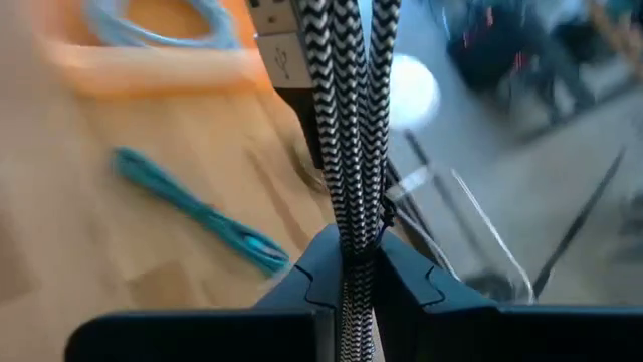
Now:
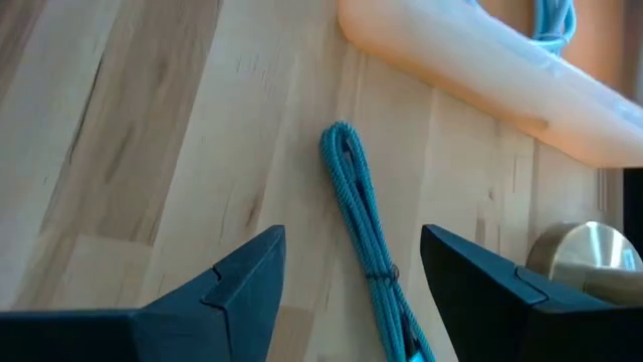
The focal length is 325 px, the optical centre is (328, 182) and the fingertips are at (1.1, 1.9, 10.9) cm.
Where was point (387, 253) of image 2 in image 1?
[197, 200]
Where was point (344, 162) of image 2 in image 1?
[136, 167]
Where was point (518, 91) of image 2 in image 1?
[213, 74]
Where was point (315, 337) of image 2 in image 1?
[192, 273]
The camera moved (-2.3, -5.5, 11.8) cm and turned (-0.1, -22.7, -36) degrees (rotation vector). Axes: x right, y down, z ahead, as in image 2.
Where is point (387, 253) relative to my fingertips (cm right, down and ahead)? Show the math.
Same point in image 1: (197, 200)
Lens distortion: small
Corrected for the turn = (197, 200) rotated by (0.1, 22.7, 36) degrees = (338, 161)
Disparity in y = 161 - 253 = -92 px
Pixels from centre = 161 - 182 = -21 px
Depth = (focal length × move down - pixels from centre × move ahead) / disparity = (325 × (-5.5) - (-21) × 11.8) / (-92) = (-1787.5 - (-247.8)) / (-92) = -1539.7 / (-92) = 16.7 cm
Right of the camera = (x - centre x) × depth / focal length = (387 - 328) × 16.7 / 325 = 3.0 cm
Down from the camera = (y - centre y) × depth / focal length = (253 - 182) × 16.7 / 325 = 3.6 cm
Offset = (right, down, depth) - fingertips = (3.0, 3.6, 16.7) - (1.1, 1.9, 10.9) = (1.9, 1.7, 5.8) cm
Between the fingers? no
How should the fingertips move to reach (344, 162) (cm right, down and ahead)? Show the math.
Same point in image 1: (136, 167)
Lens distortion: small
Corrected for the turn = (136, 167) rotated by (0.1, 22.7, 36) degrees = (314, 108)
Disparity in y = 108 - 162 = -54 px
Pixels from centre = 108 - 182 = -74 px
Depth = (focal length × move down - pixels from centre × move ahead) / disparity = (325 × (-5.5) - (-74) × 11.8) / (-54) = (-1787.5 - (-873.2)) / (-54) = -914.3 / (-54) = 16.9 cm
Right of the camera = (x - centre x) × depth / focal length = (344 - 328) × 16.9 / 325 = 0.8 cm
Down from the camera = (y - centre y) × depth / focal length = (162 - 182) × 16.9 / 325 = -1.0 cm
Offset = (right, down, depth) - fingertips = (0.8, -1.0, 16.9) - (1.1, 1.9, 10.9) = (-0.3, -2.9, 6.0) cm
Between the fingers? no
